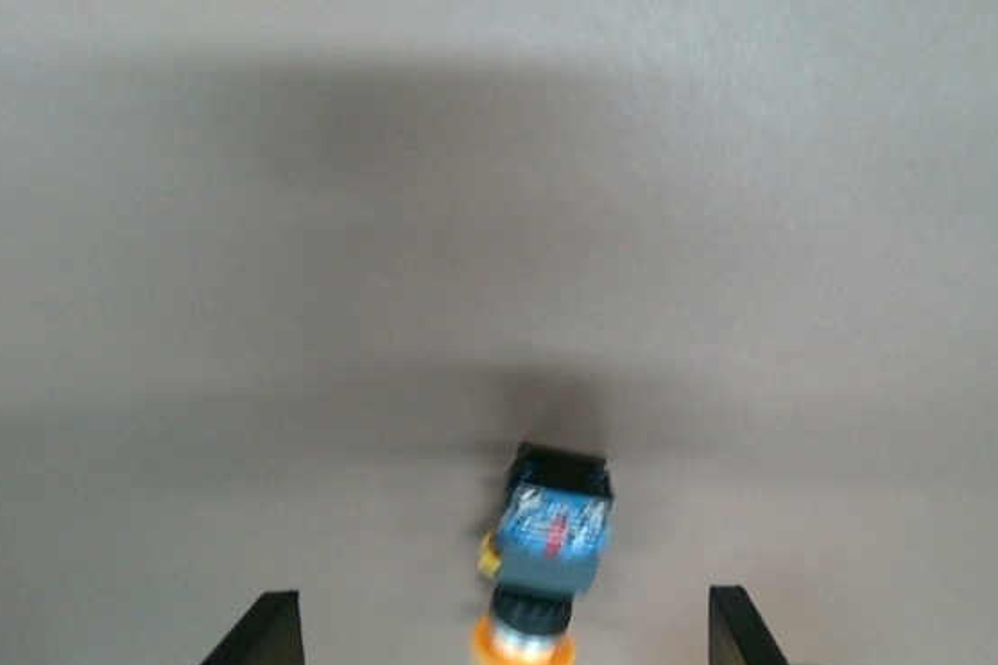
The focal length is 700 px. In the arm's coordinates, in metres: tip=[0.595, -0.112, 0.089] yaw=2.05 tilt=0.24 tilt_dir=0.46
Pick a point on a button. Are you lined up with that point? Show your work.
Button: at (524, 660)
Where the gripper would land: (518, 433)
Offset right in the picture ≈ 0.002 m
Offset up in the picture ≈ -0.071 m
Picture right, in the arm's axes = (cos(yaw), sin(yaw)) = (cos(2.05), sin(2.05)) = (-0.461, 0.887)
Picture up, in the arm's axes = (-sin(yaw), cos(yaw)) = (-0.887, -0.461)
Move = offset right · picture right + offset up · picture up = 0.002 · (-0.461, 0.887) + (-0.071) · (-0.887, -0.461) = (0.062, 0.035) m
Target = tip + move = (0.595, -0.112) + (0.062, 0.035) = (0.657, -0.077) m
Distance to move = √(0.062² + 0.035²) = 0.071 m
Lined up (within 0.02 m)? 0.071 ≥ 0.02, so no
